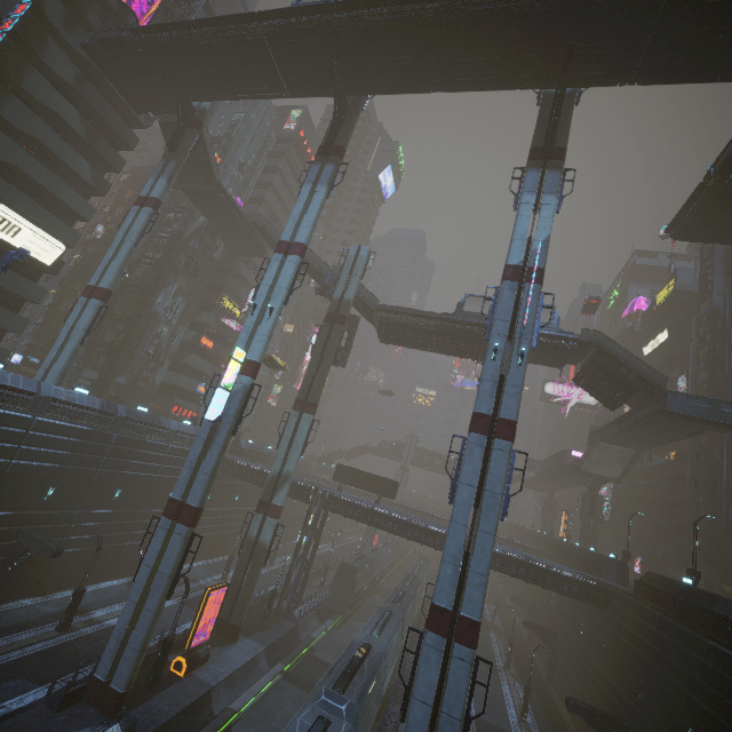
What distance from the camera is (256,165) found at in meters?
56.1

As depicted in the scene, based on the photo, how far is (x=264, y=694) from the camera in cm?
2483

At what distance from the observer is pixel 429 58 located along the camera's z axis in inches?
958

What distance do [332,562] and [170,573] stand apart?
40.1 meters

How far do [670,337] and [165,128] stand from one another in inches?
2724

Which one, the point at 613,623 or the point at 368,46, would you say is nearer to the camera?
the point at 368,46

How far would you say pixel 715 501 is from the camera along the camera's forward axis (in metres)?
36.2

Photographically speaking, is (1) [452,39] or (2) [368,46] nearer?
(1) [452,39]

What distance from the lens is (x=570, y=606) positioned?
127 feet

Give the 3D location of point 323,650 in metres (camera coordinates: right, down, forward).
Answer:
(-3.89, 25.80, 33.22)

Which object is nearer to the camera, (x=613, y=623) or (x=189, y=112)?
(x=613, y=623)

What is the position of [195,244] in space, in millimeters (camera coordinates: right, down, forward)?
(-21680, -15445, 46406)

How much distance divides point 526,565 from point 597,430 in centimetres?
1961

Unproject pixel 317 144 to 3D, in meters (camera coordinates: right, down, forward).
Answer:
(-8.62, -39.23, 64.88)

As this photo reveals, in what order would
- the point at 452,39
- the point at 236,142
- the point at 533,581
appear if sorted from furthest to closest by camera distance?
the point at 236,142 → the point at 533,581 → the point at 452,39

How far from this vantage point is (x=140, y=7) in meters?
35.8

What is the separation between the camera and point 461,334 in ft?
112

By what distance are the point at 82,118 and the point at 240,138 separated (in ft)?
72.2

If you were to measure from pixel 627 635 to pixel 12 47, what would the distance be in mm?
62216

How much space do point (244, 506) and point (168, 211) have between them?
1570 inches

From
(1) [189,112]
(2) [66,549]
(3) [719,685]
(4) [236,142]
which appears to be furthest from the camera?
(4) [236,142]

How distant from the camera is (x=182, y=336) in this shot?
4888 centimetres

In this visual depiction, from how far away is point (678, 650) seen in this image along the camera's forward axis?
20109mm
